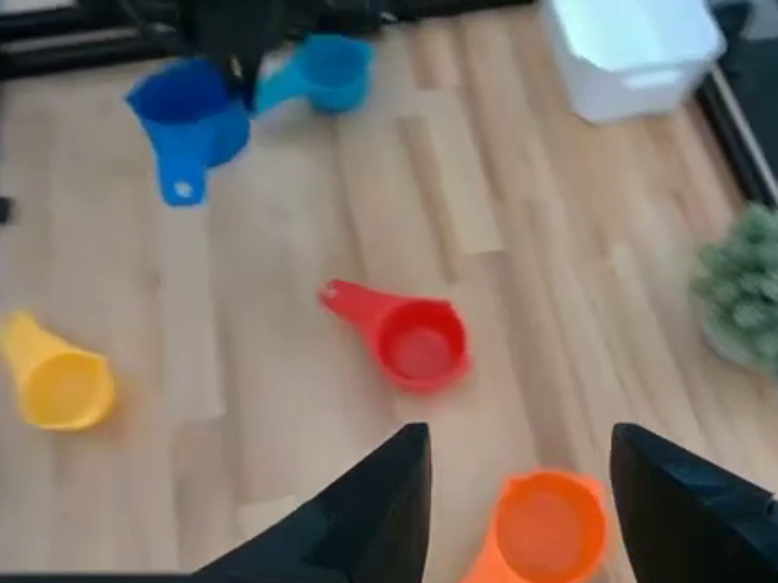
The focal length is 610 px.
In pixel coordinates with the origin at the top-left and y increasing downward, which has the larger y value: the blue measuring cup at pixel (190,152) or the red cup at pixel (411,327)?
the red cup

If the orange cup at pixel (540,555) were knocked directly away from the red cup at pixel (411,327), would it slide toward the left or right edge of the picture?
right

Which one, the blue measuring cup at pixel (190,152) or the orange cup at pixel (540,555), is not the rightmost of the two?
the blue measuring cup

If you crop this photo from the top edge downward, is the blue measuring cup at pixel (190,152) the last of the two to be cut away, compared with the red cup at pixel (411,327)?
no

